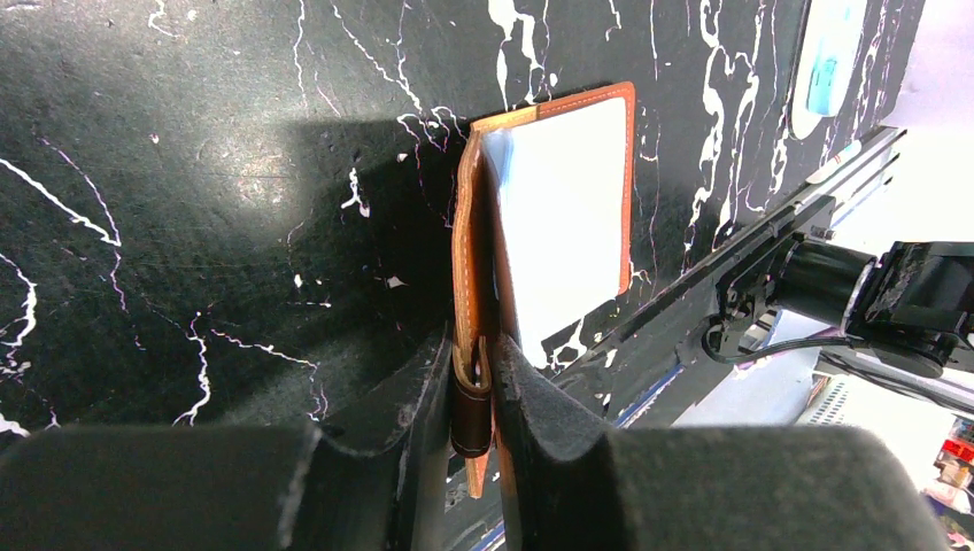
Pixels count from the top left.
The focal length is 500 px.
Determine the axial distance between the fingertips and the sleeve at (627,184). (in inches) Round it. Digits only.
4
